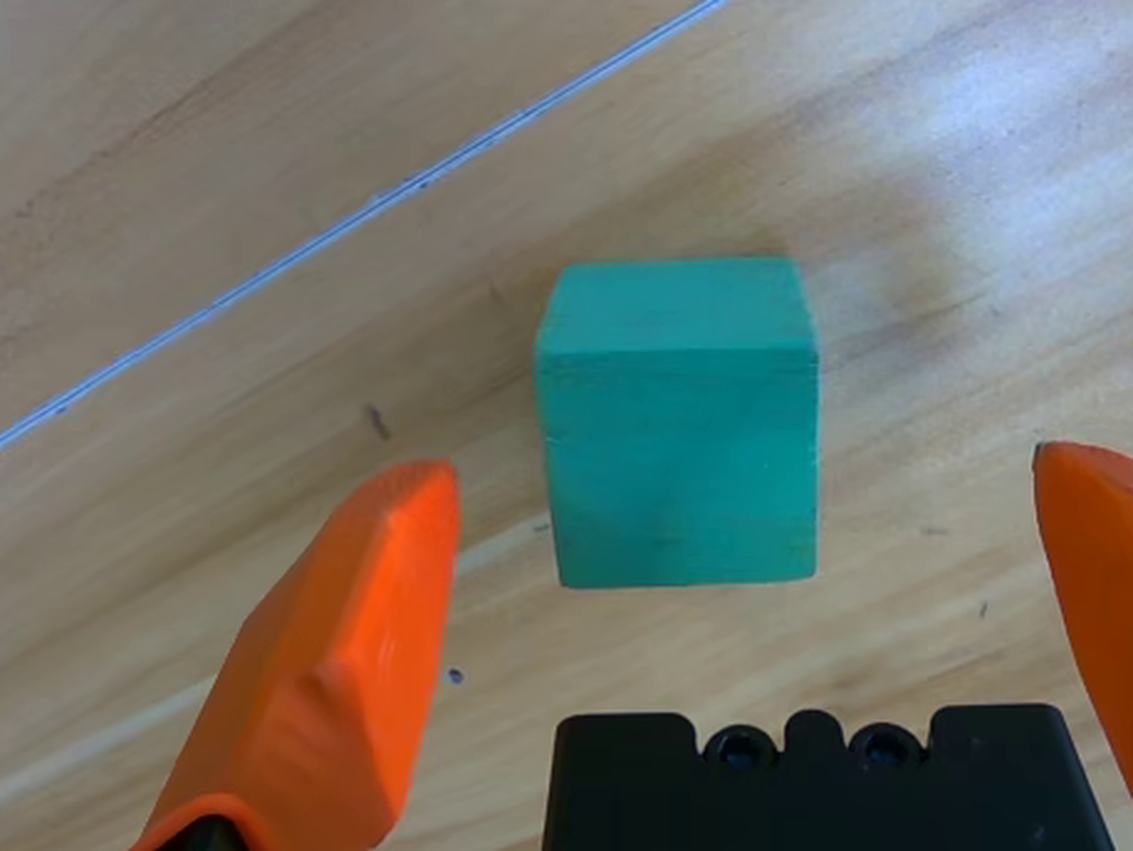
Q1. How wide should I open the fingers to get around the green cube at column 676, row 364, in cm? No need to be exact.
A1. 4 centimeters.

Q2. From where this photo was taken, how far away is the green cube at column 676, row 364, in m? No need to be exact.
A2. 0.14 meters.

